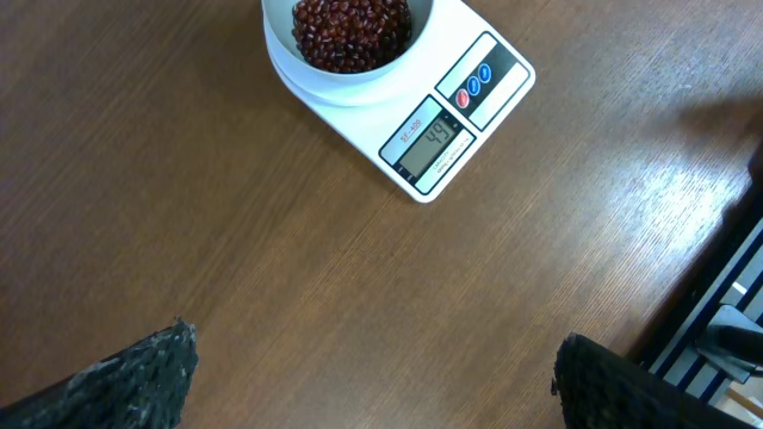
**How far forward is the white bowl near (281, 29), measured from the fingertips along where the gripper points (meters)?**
0.246

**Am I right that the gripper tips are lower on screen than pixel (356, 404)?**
no

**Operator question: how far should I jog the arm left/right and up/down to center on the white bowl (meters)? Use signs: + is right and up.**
-0.074, 0.070

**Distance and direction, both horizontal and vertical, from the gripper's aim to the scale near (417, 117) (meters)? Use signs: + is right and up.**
0.030, 0.003

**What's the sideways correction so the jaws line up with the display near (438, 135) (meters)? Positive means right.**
0.047

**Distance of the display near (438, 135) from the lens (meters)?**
0.329

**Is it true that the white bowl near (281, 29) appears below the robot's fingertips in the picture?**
no

